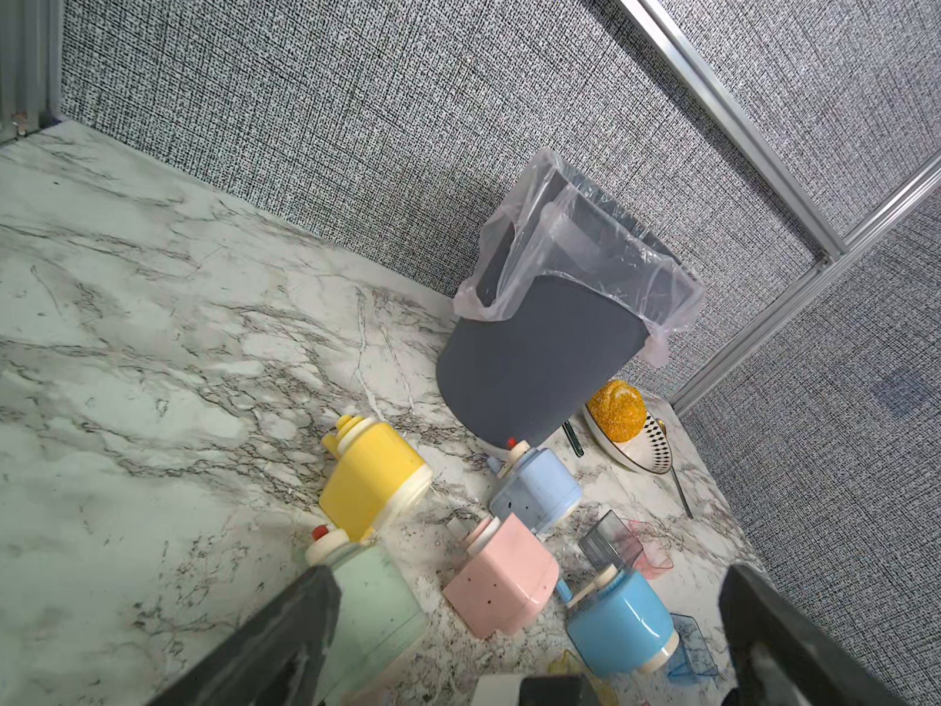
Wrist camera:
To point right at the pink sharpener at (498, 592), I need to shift 17 mm to the left and 191 mm down.
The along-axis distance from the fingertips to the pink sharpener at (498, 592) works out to 128 mm.
